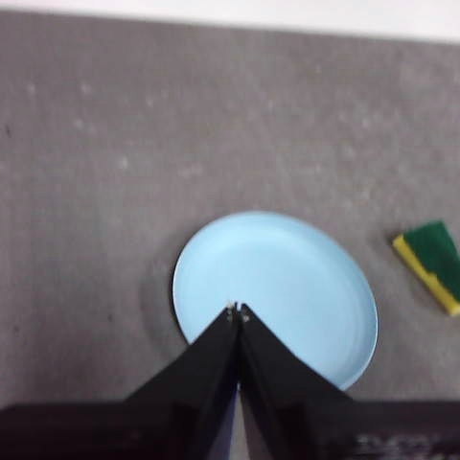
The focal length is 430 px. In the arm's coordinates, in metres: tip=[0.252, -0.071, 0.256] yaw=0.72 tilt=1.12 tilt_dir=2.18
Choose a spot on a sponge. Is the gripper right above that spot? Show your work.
Sponge: pixel (446, 267)
Where the gripper would land: below the picture
Offset right in the picture ~ 0.283 m
Offset up in the picture ~ 0.225 m
Picture right, in the arm's axes = (cos(yaw), sin(yaw)) = (cos(0.72), sin(0.72)) = (0.752, 0.659)
Picture up, in the arm's axes = (-sin(yaw), cos(yaw)) = (-0.659, 0.752)
Move = offset right * picture right + offset up * picture up = 0.283 * (0.752, 0.659) + 0.225 * (-0.659, 0.752) = (0.065, 0.356) m
Goal = tip + move = (0.252, -0.071) + (0.065, 0.356) = (0.317, 0.285) m
Length of the move = sqrt(0.065**2 + 0.356**2) = 0.362 m
Lined up (within 0.02 m)? 0.362 >= 0.02, so no
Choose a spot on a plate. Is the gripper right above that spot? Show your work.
Plate: pixel (275, 296)
Where the gripper would land: below the picture
Offset right in the picture ~ 0.094 m
Offset up in the picture ~ 0.177 m
Picture right, in the arm's axes = (cos(yaw), sin(yaw)) = (cos(0.72), sin(0.72)) = (0.752, 0.659)
Picture up, in the arm's axes = (-sin(yaw), cos(yaw)) = (-0.659, 0.752)
Move = offset right * picture right + offset up * picture up = 0.094 * (0.752, 0.659) + 0.177 * (-0.659, 0.752) = (-0.046, 0.195) m
Goal = tip + move = (0.252, -0.071) + (-0.046, 0.195) = (0.206, 0.124) m
Length of the move = sqrt((-0.046)**2 + 0.195**2) = 0.200 m
Lined up (within 0.02 m)? 0.200 >= 0.02, so no
